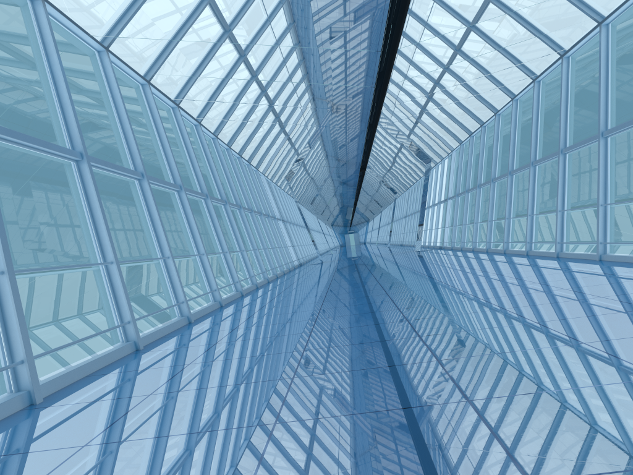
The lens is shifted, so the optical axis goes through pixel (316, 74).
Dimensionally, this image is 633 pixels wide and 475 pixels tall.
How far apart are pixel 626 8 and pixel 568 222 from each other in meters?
21.4

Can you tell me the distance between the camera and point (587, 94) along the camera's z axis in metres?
34.5

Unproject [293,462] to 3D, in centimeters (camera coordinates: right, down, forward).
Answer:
(-9, 163, 220)

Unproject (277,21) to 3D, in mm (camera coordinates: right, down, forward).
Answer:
(-537, -727, 7268)

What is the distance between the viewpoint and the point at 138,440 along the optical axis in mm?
2733

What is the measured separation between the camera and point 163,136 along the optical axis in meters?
10.5

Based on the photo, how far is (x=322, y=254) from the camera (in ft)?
142

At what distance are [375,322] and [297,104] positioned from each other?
21.6 feet

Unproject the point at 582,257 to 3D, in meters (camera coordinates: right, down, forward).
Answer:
(5.16, 3.56, 10.16)

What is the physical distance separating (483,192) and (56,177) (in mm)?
27802

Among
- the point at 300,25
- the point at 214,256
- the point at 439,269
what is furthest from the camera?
the point at 214,256

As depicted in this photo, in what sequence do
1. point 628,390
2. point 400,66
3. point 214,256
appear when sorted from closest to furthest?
point 628,390 → point 400,66 → point 214,256

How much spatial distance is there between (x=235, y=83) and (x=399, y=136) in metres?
7.31

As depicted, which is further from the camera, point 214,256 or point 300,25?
point 214,256

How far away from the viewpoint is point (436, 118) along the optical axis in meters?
15.3

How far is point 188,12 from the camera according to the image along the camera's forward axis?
720cm

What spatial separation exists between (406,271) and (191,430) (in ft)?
35.3

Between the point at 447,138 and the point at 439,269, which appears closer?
the point at 439,269

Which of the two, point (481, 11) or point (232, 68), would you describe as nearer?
point (481, 11)

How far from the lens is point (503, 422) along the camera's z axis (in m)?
2.35

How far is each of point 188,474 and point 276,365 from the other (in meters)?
2.00

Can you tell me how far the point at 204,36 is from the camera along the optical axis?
316 inches

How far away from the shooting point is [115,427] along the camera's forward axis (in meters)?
2.99
